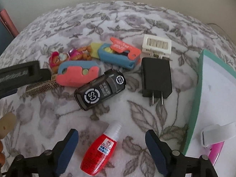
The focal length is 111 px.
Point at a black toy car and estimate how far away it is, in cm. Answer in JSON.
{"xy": [100, 89], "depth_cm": 13.2}
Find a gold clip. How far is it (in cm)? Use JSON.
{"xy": [42, 87], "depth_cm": 17.1}
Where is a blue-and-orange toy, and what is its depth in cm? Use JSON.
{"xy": [120, 54], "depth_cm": 16.7}
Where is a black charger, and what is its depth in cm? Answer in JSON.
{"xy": [156, 78], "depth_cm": 13.2}
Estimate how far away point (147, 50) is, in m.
0.164
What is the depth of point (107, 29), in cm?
23.1
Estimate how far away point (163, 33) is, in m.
0.203
